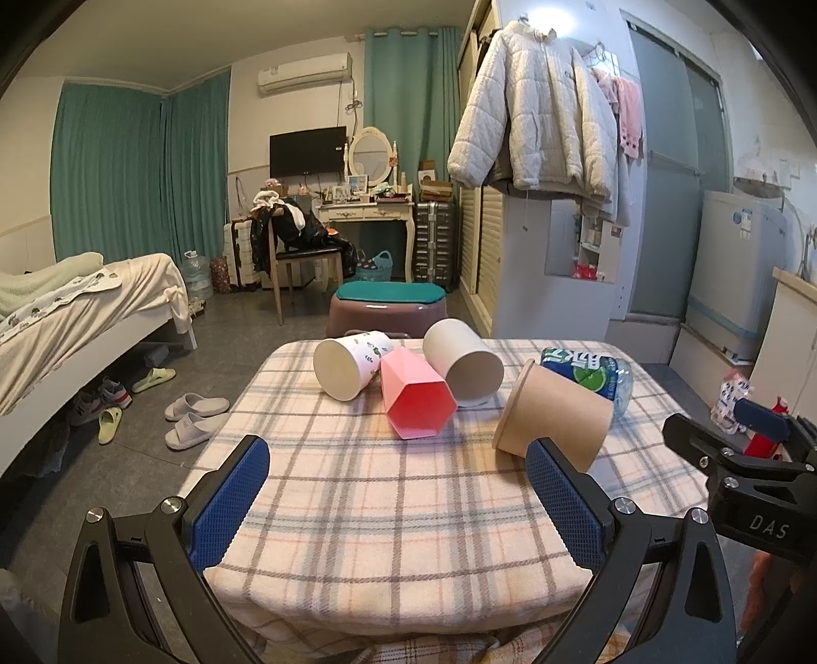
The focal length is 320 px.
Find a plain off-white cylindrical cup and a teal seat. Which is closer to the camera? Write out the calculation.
Plain off-white cylindrical cup: at (472, 370), depth ≈ 32.3 cm
Teal seat: at (361, 291), depth ≈ 88.1 cm
Compare the depths: 32.3 < 88.1
Closer: plain off-white cylindrical cup
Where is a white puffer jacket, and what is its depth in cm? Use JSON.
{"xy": [562, 141], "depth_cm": 81.1}
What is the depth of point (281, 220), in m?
1.62
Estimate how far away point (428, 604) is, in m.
0.15
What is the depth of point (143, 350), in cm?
145.4
